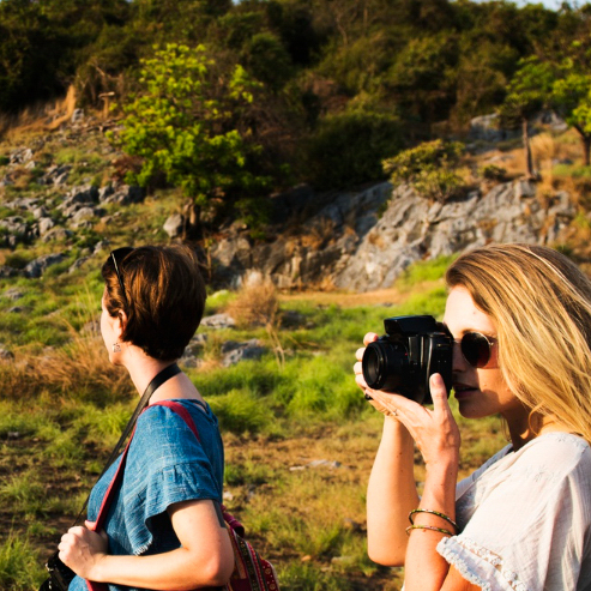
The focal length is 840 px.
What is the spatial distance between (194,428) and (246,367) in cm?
856

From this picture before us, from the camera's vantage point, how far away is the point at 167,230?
27002 millimetres

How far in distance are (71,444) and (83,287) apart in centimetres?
1195

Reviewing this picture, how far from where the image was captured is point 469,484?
150cm

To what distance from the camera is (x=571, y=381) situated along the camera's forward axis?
1350mm

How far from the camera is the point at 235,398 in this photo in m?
8.74

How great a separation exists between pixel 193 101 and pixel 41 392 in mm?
19048

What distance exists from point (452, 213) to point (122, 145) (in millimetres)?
10906

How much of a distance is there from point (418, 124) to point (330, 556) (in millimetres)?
26538

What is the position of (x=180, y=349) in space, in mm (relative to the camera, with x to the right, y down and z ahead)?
(-249, 119, 1829)

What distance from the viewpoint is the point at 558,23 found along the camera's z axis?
34001 millimetres

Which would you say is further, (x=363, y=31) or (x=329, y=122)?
(x=363, y=31)

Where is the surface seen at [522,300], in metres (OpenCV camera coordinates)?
(0.38, 0.01, 1.43)

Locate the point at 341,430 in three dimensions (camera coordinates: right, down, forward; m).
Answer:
(0.44, 1.33, 8.14)

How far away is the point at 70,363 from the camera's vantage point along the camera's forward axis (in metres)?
9.14

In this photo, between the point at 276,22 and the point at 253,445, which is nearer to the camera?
the point at 253,445

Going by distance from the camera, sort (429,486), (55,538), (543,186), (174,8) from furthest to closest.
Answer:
(174,8), (543,186), (55,538), (429,486)

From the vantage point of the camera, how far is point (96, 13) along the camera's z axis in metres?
40.6

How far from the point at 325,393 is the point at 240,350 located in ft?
7.73

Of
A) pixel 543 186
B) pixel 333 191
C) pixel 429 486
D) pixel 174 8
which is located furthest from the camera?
pixel 174 8

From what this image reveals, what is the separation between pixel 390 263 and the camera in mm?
23053

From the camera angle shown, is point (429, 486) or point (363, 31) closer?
point (429, 486)

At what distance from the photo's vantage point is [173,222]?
26931 millimetres
